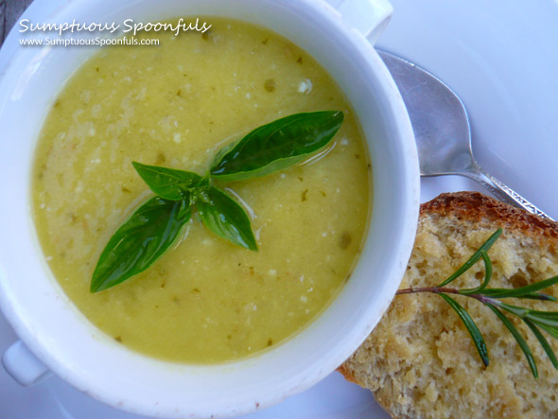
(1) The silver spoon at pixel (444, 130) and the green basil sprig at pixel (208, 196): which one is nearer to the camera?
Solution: green basil sprig
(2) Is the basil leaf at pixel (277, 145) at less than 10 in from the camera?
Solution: yep
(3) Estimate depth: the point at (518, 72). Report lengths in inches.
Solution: 10.4
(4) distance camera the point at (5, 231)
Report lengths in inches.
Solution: 8.7
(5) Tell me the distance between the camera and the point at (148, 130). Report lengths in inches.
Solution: 8.8
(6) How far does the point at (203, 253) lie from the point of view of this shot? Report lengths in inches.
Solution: 8.8
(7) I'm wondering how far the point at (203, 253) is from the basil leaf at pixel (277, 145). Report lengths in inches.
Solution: 1.5
